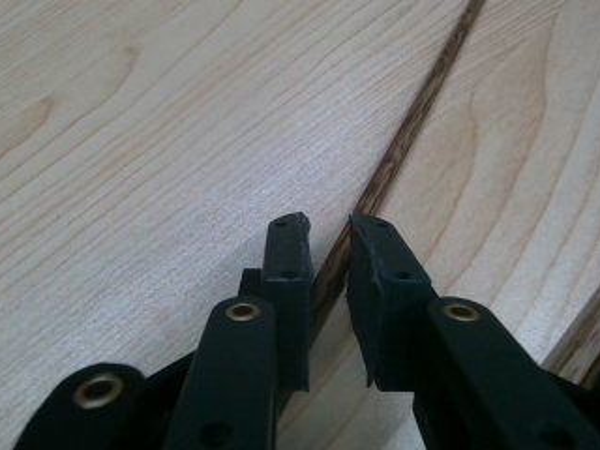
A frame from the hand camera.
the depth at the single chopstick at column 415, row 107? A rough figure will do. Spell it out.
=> one hundred thirty-six millimetres
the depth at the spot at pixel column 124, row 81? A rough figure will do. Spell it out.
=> one hundred thirty-six millimetres
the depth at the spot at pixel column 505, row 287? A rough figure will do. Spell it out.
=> one hundred thirteen millimetres
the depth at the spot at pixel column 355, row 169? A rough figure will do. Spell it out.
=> one hundred twenty-six millimetres
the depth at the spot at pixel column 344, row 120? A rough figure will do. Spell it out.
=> one hundred thirty-three millimetres
